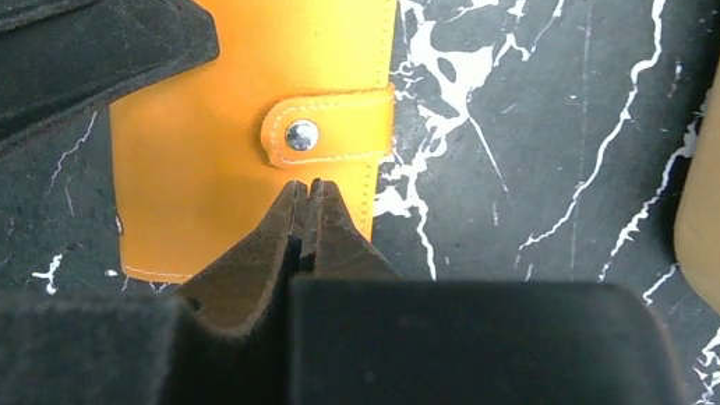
the orange leather card holder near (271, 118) left/right of gripper: left
TCP to the orange leather card holder along tool axis (centimeters): 2.7
